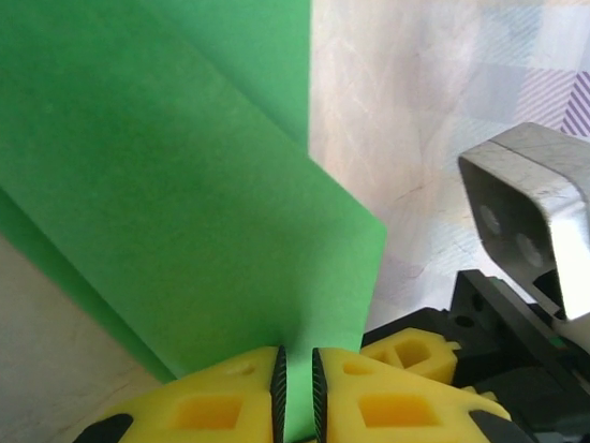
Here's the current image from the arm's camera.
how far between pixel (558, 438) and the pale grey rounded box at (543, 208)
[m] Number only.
0.059

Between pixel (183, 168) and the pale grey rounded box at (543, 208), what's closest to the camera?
pixel (183, 168)

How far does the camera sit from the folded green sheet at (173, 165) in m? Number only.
0.068

